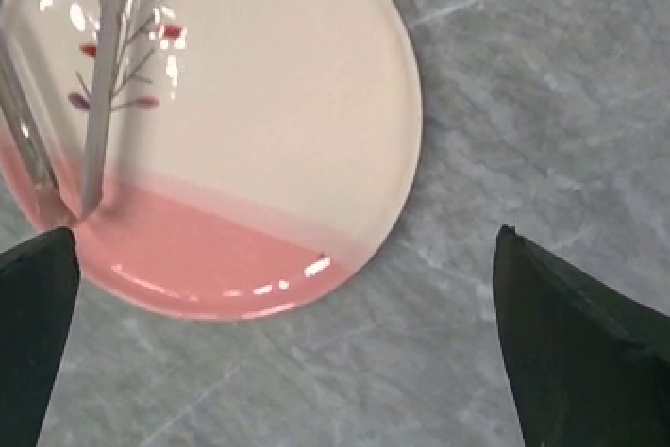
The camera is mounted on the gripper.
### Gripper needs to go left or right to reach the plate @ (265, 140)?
left

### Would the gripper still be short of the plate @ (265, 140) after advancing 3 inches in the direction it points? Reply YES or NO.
YES

